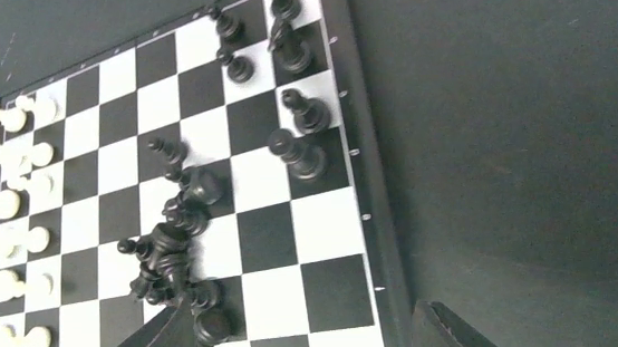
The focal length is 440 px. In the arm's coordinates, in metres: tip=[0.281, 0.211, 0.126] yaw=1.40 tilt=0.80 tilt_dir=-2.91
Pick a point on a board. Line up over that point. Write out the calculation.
Board: at (301, 253)
Going straight down, the gripper lands at: (392, 310)
Error right in the image ≈ -0.041 m
Error up in the image ≈ 0.025 m
Image right, in the arm's axes = (cos(yaw), sin(yaw)) = (cos(1.40), sin(1.40)) = (0.170, 0.985)
Image up, in the arm's axes = (-sin(yaw), cos(yaw)) = (-0.985, 0.170)
Move = error right × image right + error up × image up = -0.041 × (0.170, 0.985) + 0.025 × (-0.985, 0.170) = (-0.032, -0.036) m
New position = tip + move = (0.281, 0.211) + (-0.032, -0.036) = (0.249, 0.175) m
Distance to move = √((-0.032)² + (-0.036)²) = 0.048 m
Lined up before moving (within 0.02 m)? 0.048 ≥ 0.02, so no
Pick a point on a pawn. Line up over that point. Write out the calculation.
Pawn: at (303, 158)
Going straight down, the gripper lands at: (392, 310)
Error right in the image ≈ -0.033 m
Error up in the image ≈ 0.067 m
Image right, in the arm's axes = (cos(yaw), sin(yaw)) = (cos(1.40), sin(1.40)) = (0.170, 0.985)
Image up, in the arm's axes = (-sin(yaw), cos(yaw)) = (-0.985, 0.170)
Move = error right × image right + error up × image up = -0.033 × (0.170, 0.985) + 0.067 × (-0.985, 0.170) = (-0.072, -0.021) m
New position = tip + move = (0.281, 0.211) + (-0.072, -0.021) = (0.209, 0.190) m
Distance to move = √((-0.072)² + (-0.021)²) = 0.075 m
Lined up before moving (within 0.02 m)? 0.075 ≥ 0.02, so no
